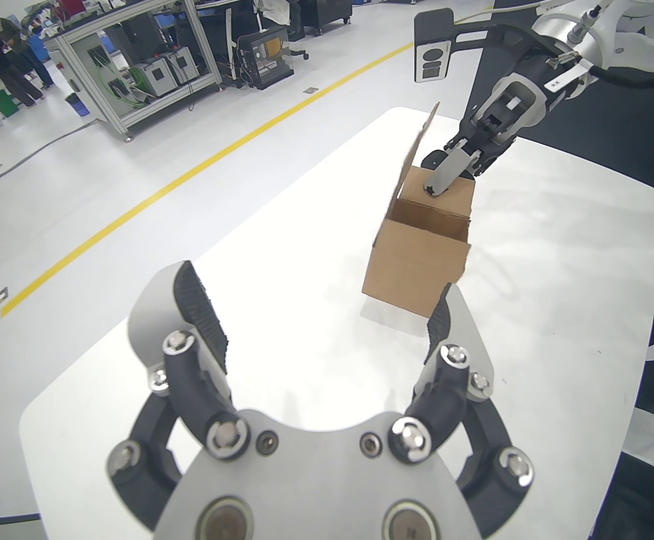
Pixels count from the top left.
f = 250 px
I'd like to know the distance between the aluminium-frame rack @ (138, 57) and the point at (322, 126). [meters] No need to be exact.
Answer:
2.2 metres
I'd like to know the distance between the point at (91, 270) and the point at (158, 100). [meters] No need to be exact.
Answer:
1.9 metres
I'd like to know the distance between the point at (445, 527) and the point at (379, 73). [meters] No need to be exact.
Answer:
3.2 metres
I'd like to know the distance between the point at (485, 426) and the point at (142, 470). [meters] No need to be exact.
Answer:
0.1 metres
